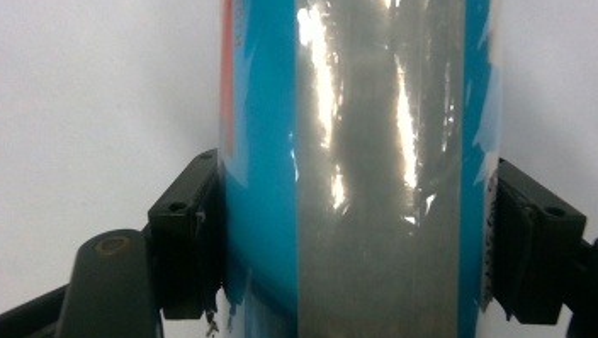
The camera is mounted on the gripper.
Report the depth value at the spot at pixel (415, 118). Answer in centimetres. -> 5.9
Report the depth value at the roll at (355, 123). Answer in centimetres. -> 6.0
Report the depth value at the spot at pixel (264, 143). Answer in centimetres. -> 6.5
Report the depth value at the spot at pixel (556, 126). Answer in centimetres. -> 13.1
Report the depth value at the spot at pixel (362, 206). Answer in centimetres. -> 6.1
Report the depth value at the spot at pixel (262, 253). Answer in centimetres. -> 6.8
